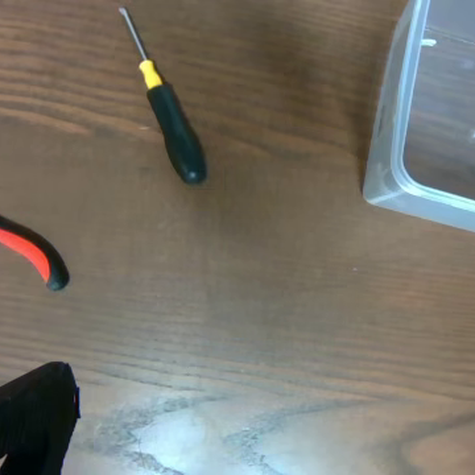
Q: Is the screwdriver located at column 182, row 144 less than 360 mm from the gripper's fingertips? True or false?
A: true
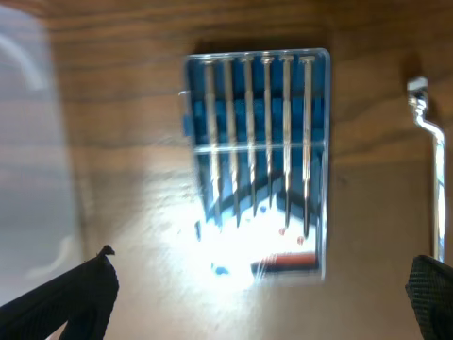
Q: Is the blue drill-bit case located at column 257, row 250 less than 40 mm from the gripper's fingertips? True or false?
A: false
